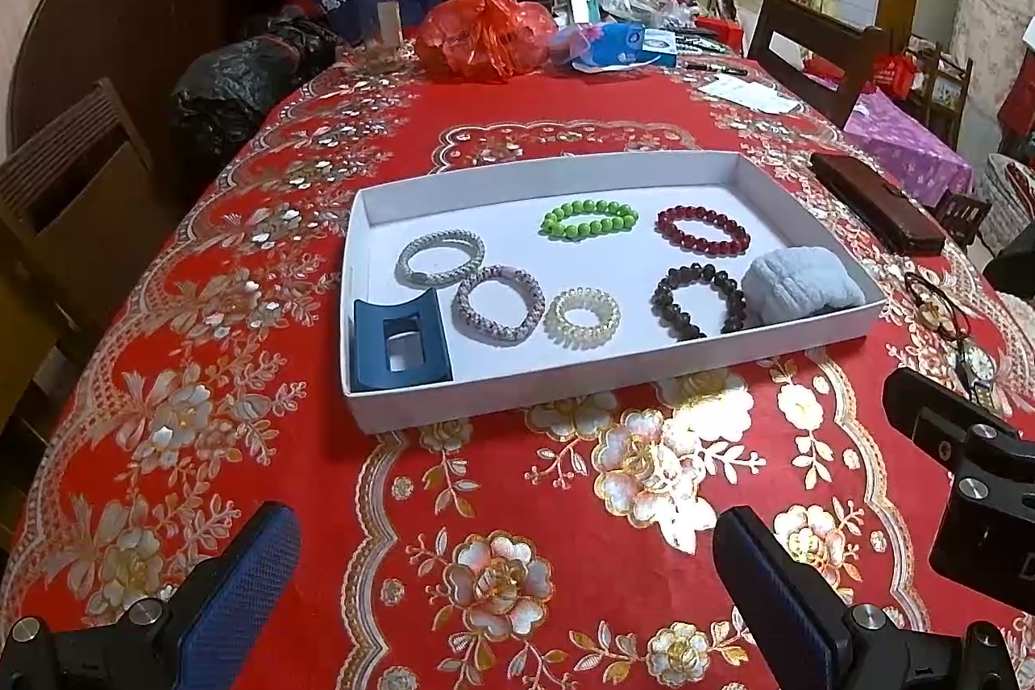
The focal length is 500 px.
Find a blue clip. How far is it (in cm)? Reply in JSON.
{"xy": [376, 323], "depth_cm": 26.5}
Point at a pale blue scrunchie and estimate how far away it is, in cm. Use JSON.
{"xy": [787, 283], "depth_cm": 25.1}
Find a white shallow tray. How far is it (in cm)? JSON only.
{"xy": [501, 203], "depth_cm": 38.7}
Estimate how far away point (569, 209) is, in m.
0.37
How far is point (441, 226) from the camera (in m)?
0.37
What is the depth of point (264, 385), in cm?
27.9
